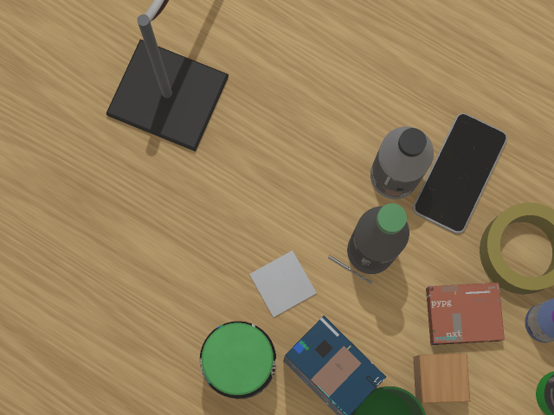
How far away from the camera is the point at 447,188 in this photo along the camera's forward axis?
132.0 cm

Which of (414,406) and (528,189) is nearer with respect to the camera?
(414,406)

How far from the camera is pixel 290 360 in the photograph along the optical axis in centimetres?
114.4

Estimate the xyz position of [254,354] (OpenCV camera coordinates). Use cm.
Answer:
(-2.5, 16.4, 116.9)

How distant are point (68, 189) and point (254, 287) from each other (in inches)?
10.47

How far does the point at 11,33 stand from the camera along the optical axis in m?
1.36

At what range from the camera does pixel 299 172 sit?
133.2 centimetres

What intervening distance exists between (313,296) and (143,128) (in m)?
0.30

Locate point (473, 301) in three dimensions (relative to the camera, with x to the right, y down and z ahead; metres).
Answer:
(0.238, 0.114, 1.275)

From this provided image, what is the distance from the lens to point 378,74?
135.7 centimetres

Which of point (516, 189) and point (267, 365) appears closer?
point (267, 365)

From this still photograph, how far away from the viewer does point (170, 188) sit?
4.352 ft

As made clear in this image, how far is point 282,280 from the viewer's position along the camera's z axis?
130.2 centimetres

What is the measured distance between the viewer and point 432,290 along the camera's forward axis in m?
1.28

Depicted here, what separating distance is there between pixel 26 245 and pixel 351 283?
40.8cm

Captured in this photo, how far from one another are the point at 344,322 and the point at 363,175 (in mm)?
188

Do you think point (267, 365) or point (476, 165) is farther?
point (476, 165)
